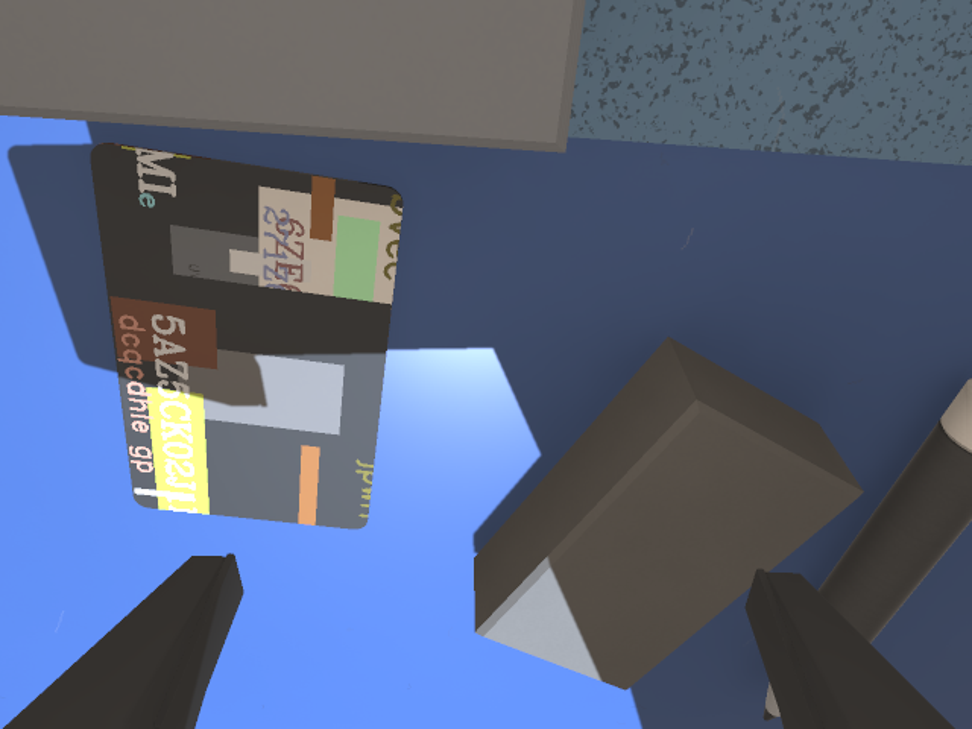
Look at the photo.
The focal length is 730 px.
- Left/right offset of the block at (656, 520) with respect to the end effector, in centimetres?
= 3.2 right
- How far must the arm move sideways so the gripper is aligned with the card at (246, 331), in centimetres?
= 5.0 left
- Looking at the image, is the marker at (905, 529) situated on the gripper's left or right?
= right
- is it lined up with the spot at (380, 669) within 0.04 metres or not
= No
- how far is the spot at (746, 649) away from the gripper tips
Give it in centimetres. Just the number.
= 11.5
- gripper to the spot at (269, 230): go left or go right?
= left
